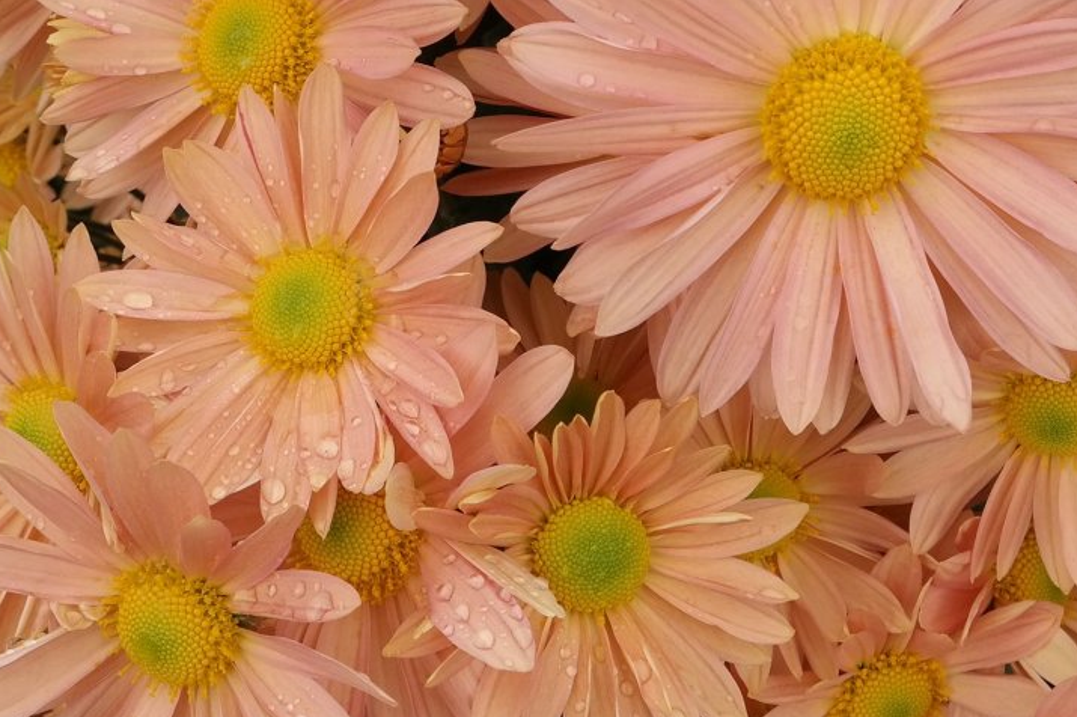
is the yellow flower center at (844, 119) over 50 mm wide no
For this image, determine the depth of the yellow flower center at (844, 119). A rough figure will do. It's about 315 mm away.
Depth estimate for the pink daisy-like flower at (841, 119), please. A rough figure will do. Looks like 315 mm.
